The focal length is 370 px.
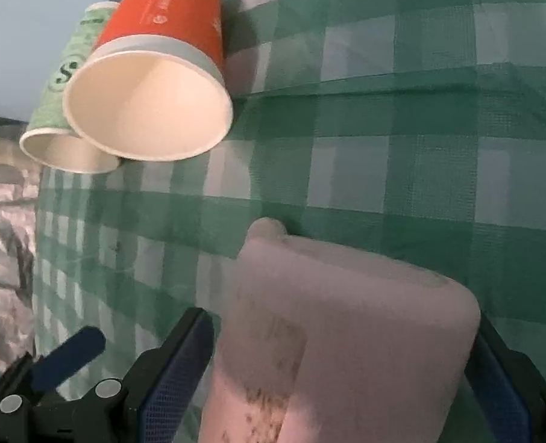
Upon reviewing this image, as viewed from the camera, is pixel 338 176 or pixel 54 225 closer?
pixel 338 176

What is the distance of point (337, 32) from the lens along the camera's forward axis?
15.5 centimetres

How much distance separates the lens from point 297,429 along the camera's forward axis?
7.9 cm

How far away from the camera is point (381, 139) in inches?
5.38

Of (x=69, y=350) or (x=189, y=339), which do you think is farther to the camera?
(x=69, y=350)

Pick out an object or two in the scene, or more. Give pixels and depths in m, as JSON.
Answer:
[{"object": "mug", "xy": [331, 425], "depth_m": 0.077}]

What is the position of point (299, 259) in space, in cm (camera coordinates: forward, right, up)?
(8.6, 0.6, -0.9)

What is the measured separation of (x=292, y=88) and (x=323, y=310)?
0.122 metres

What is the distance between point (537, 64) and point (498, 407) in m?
0.112

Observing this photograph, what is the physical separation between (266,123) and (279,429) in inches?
5.42

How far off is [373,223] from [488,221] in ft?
0.141

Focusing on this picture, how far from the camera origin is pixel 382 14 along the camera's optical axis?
0.140 metres

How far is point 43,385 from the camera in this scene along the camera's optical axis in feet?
0.570

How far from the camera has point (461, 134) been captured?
115 millimetres

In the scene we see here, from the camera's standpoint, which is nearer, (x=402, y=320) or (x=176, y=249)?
(x=402, y=320)

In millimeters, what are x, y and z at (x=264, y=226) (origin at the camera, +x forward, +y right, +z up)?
(165, -4, -2)

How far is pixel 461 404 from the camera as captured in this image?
0.106 metres

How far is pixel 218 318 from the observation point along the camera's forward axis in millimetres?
188
